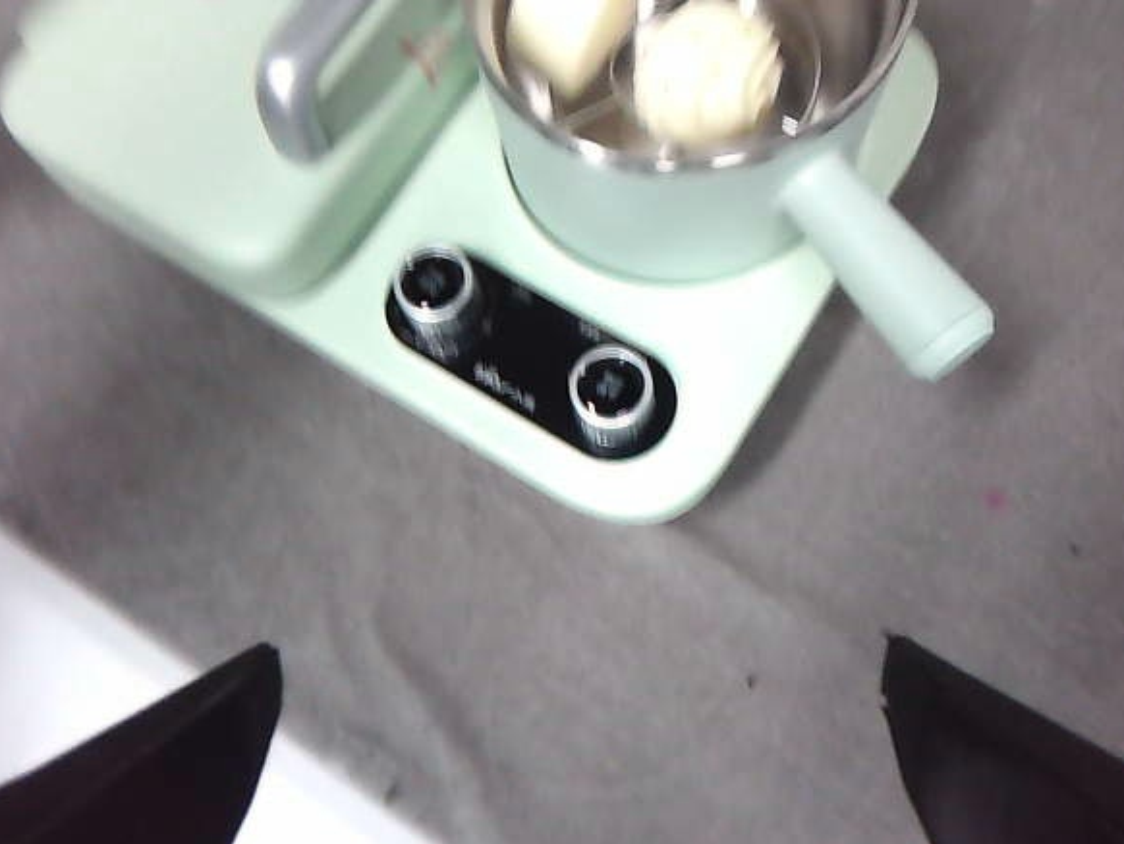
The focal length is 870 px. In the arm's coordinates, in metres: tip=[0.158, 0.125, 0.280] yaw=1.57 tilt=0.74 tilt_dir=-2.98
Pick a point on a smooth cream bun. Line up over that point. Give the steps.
Smooth cream bun: at (566, 35)
Going straight down, the gripper lands at: (667, 749)
Error right in the image ~ -0.024 m
Error up in the image ~ 0.249 m
Image right, in the arm's axes = (cos(yaw), sin(yaw)) = (cos(1.57), sin(1.57)) = (0.001, 1.000)
Image up, in the arm's axes = (-sin(yaw), cos(yaw)) = (-1.000, 0.001)
Move = error right * image right + error up * image up = -0.024 * (0.001, 1.000) + 0.249 * (-1.000, 0.001) = (-0.249, -0.024) m
Target = tip + move = (0.158, 0.125) + (-0.249, -0.024) = (-0.091, 0.101) m
Distance to move = sqrt((-0.249)**2 + (-0.024)**2) = 0.250 m
Lined up already (within 0.02 m)? 0.250 >= 0.02, so no
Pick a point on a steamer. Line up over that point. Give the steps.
Steamer: at (721, 203)
Going straight down, the gripper lands at: (667, 749)
Error right in the image ~ 0.029 m
Error up in the image ~ 0.176 m
Image right, in the arm's axes = (cos(yaw), sin(yaw)) = (cos(1.57), sin(1.57)) = (0.001, 1.000)
Image up, in the arm's axes = (-sin(yaw), cos(yaw)) = (-1.000, 0.001)
Move = error right * image right + error up * image up = 0.029 * (0.001, 1.000) + 0.176 * (-1.000, 0.001) = (-0.176, 0.029) m
Target = tip + move = (0.158, 0.125) + (-0.176, 0.029) = (-0.018, 0.154) m
Distance to move = sqrt((-0.176)**2 + 0.029**2) = 0.178 m
Lined up already (within 0.02 m)? 0.178 >= 0.02, so no
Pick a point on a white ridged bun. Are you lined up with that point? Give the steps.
White ridged bun: at (709, 66)
Going straight down, the gripper lands at: (667, 749)
Error right in the image ~ 0.028 m
Error up in the image ~ 0.232 m
Image right, in the arm's axes = (cos(yaw), sin(yaw)) = (cos(1.57), sin(1.57)) = (0.001, 1.000)
Image up, in the arm's axes = (-sin(yaw), cos(yaw)) = (-1.000, 0.001)
Move = error right * image right + error up * image up = 0.028 * (0.001, 1.000) + 0.232 * (-1.000, 0.001) = (-0.232, 0.028) m
Target = tip + move = (0.158, 0.125) + (-0.232, 0.028) = (-0.074, 0.153) m
Distance to move = sqrt((-0.232)**2 + 0.028**2) = 0.234 m
Lined up (within 0.02 m)? 0.234 >= 0.02, so no
